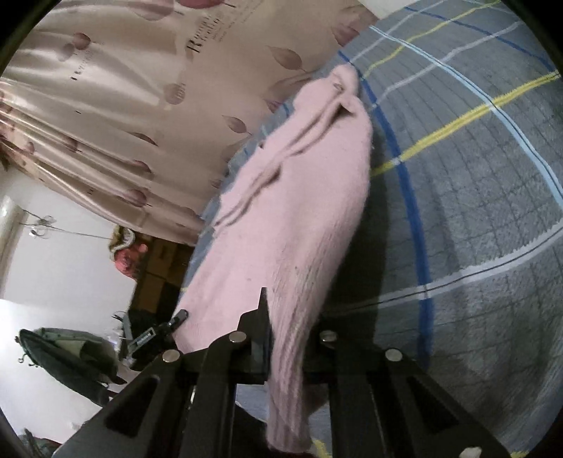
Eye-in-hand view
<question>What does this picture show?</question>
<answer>A gripper's view of a length of pink cloth draped over a striped, plaid cover beside a patterned curtain.</answer>
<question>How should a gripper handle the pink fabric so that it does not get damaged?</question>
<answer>Pinch it gently and lift it slowly so the soft cloth does not snag or stretch.</answer>
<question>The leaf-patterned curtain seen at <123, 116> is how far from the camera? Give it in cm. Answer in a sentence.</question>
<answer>It's 52.6 cm away.</answer>
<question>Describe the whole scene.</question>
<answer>A long piece of pink fabric is stretched across a surface covered in grey-blue cloth with blue, yellow and white stripes, with its near end at the dark gripper. Behind it hangs a pale curtain printed with leaves and some writing. The view is tilted, and a white wall and a few dark items are visible at the left.</answer>
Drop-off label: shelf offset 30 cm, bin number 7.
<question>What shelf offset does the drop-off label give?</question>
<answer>30 cm</answer>
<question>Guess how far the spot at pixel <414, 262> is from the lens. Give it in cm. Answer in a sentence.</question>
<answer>The camera is 11.6 cm from the spot at pixel <414, 262>.</answer>
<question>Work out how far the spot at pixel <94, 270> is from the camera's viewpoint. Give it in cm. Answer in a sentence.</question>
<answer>The camera is 124.4 cm from the spot at pixel <94, 270>.</answer>
